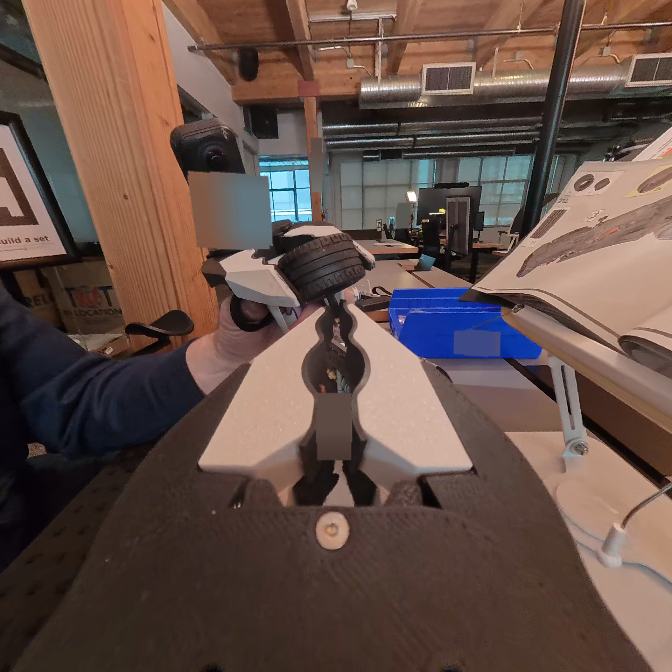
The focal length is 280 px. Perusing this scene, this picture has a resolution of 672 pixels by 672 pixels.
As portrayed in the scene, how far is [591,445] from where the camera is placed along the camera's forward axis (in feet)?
1.12

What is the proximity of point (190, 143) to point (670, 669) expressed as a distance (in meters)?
0.46

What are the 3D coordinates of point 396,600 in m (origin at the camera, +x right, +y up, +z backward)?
(0.009, -0.039, -0.042)

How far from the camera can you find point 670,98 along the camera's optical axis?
15.222 ft

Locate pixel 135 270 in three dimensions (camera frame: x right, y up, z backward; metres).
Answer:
(-0.471, 0.154, -0.664)

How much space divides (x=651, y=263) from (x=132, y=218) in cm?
81.8

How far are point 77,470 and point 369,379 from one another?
467mm

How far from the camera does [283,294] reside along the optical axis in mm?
133

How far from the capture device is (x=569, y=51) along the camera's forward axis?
0.76 m

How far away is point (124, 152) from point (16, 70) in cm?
311.1

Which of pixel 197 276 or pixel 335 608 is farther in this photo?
pixel 197 276

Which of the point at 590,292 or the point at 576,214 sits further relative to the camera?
the point at 576,214

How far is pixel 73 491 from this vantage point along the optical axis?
13.41 inches

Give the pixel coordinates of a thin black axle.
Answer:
(332, 303)

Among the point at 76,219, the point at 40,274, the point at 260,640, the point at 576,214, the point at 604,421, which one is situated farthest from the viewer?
the point at 76,219

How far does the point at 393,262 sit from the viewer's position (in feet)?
5.87

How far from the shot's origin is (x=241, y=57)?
398.6 centimetres

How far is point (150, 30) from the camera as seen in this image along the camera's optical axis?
0.58 m
